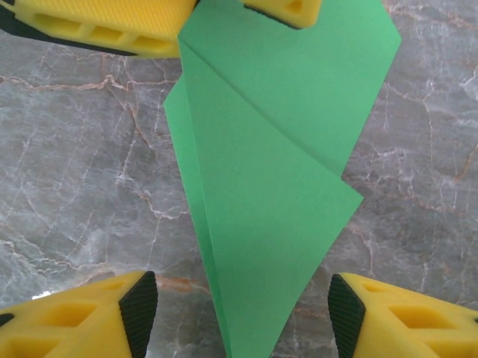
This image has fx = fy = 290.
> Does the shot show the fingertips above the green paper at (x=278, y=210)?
no
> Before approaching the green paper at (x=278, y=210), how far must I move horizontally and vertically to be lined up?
1.4 centimetres to the right, 1.0 centimetres up
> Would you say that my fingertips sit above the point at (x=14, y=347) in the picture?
yes
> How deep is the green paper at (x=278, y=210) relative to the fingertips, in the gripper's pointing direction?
3.0 centimetres
